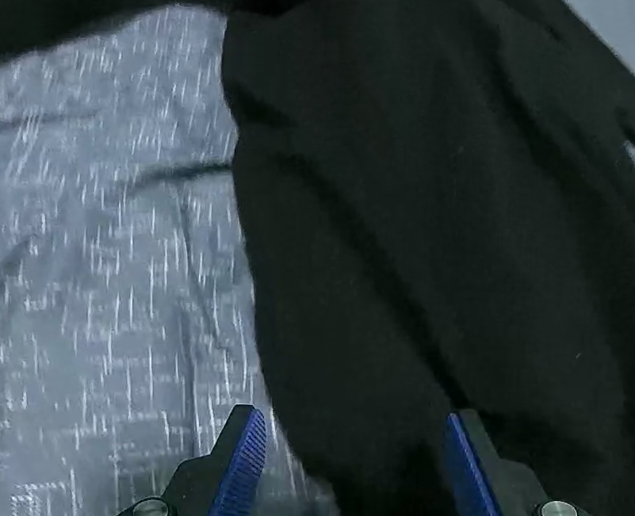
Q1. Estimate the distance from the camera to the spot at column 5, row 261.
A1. ~16.6 cm.

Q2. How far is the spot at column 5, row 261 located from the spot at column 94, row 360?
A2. ~5.7 cm.

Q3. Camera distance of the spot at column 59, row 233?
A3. ~18.0 cm.

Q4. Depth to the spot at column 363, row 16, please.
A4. ~25.5 cm.

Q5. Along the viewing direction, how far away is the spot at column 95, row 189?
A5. ~19.7 cm.

